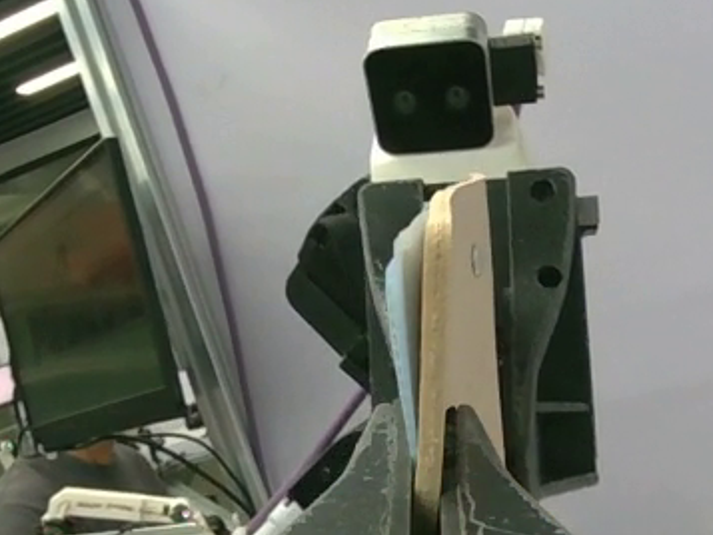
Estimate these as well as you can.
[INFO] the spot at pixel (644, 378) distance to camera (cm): 66.6
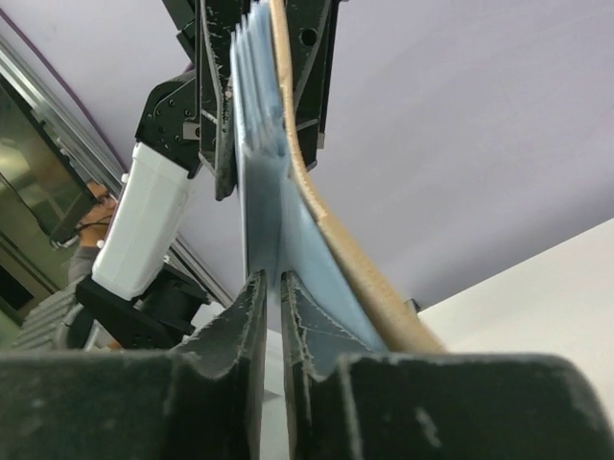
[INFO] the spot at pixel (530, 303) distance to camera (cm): 60.6
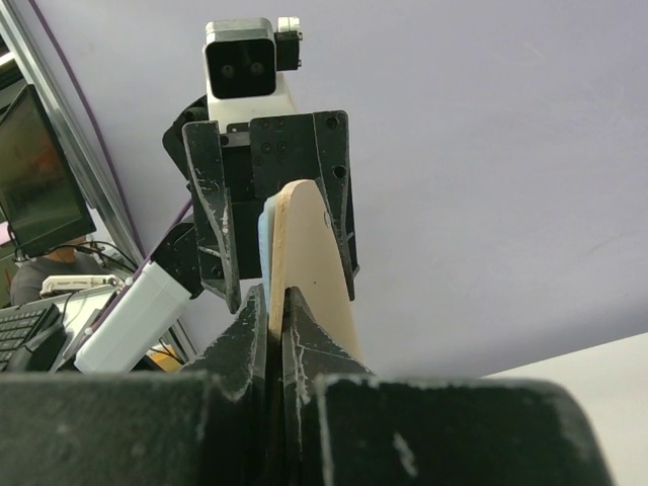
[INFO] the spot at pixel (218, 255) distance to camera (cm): 25.9
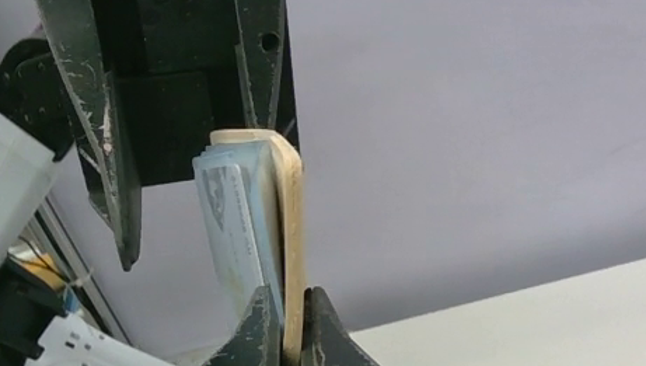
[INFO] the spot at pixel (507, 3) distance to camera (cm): 67.2
